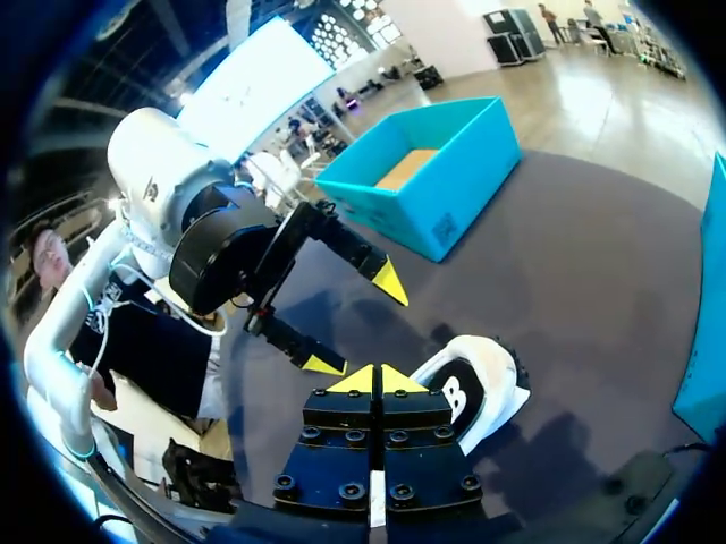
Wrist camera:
The direct distance between point (227, 240) and the sneaker at pixel (477, 391) works out to 199 mm.
A straight line from point (348, 111) to point (425, 268) would be 6898 mm long.
Point (425, 268) lies at roughly 379 mm from the camera.
The sneaker at pixel (477, 391) lies at roughly 161 mm from the camera.
The distance from the camera to point (231, 113) is 1062 mm.
